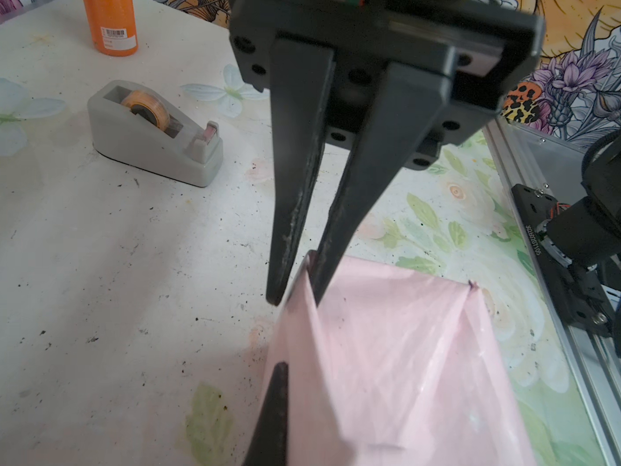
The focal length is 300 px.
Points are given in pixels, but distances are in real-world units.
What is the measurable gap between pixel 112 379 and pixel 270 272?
0.161 m

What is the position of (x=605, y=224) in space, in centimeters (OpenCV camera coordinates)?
(31.4, -1.0, 33.8)

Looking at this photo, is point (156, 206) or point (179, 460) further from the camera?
point (156, 206)

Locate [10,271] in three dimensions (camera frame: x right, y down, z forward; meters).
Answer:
(-0.215, 0.025, 0.201)

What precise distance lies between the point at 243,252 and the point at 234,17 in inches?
7.93

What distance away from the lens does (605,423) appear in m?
0.291

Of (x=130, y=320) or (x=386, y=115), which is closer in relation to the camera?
(x=386, y=115)

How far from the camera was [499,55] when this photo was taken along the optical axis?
0.294 ft

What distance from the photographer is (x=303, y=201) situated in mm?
96

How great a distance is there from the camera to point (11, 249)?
0.682 ft

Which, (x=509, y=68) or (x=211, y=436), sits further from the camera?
(x=211, y=436)

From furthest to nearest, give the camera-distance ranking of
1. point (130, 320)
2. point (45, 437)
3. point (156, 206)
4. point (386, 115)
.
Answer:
point (156, 206) → point (130, 320) → point (45, 437) → point (386, 115)

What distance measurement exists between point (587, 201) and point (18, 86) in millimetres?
632

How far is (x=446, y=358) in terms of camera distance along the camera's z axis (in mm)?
116

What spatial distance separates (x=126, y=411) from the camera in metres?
0.184

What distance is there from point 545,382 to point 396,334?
27.1 centimetres

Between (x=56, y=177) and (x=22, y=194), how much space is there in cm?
2.8

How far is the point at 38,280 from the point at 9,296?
0.017 m

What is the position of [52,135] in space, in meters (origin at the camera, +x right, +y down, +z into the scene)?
(-0.253, -0.089, 0.269)

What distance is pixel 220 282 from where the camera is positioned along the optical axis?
24.5cm

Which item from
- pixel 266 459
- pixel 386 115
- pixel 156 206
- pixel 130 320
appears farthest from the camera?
pixel 156 206

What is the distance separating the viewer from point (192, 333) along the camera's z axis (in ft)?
0.716

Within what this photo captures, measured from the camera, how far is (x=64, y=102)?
0.964ft
